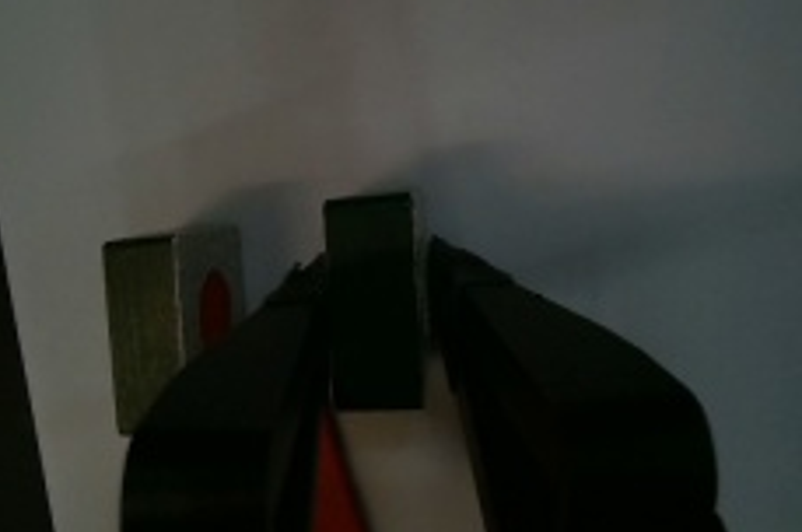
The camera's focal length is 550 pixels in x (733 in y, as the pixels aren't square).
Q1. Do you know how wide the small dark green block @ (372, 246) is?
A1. 0.020 metres

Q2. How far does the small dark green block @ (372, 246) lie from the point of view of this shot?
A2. 0.120 metres

